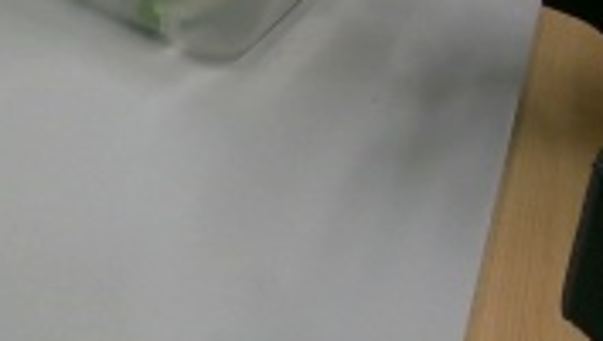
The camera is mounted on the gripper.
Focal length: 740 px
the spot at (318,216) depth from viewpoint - 10.6 inches.
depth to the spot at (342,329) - 9.2 inches.
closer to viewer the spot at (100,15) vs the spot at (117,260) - The spot at (117,260).
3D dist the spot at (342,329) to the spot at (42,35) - 6.8 inches.
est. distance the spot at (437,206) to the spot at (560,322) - 2.3 inches.
